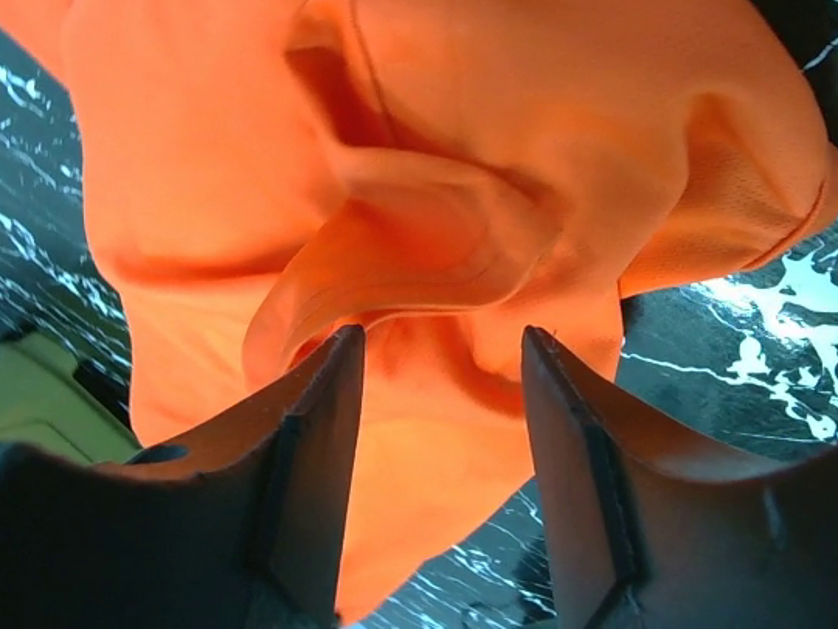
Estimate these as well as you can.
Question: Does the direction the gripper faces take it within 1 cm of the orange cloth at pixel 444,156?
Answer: no

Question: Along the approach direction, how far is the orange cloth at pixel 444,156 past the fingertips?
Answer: approximately 46 mm

